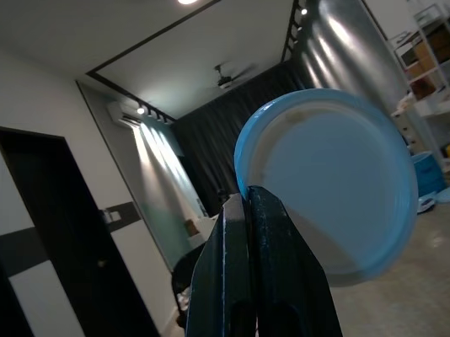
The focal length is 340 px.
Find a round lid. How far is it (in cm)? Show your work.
Location: (318, 147)
Endpoints: (265, 105), (403, 247)
Apparent span = √((403 - 265)² + (247 - 105)²) = 198 px
Real span ≈ 7.1 cm
Depth = focal length · real span / apparent span = 340 · 7.1 / 198 = 12.2 cm
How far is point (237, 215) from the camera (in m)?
0.090
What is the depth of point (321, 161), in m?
0.130
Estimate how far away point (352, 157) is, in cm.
13.1
